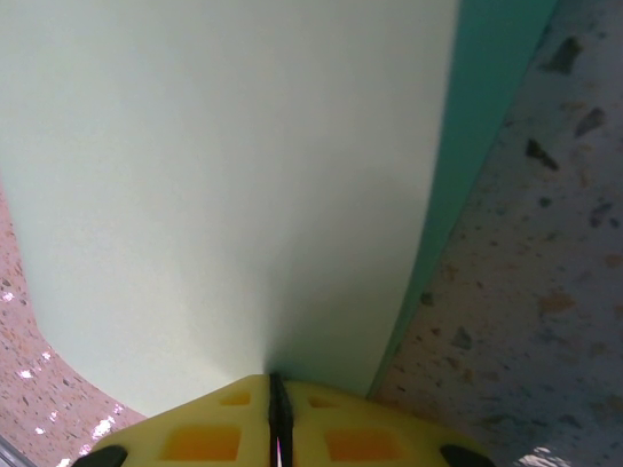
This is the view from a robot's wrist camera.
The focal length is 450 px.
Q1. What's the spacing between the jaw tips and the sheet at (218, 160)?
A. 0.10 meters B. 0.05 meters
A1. B

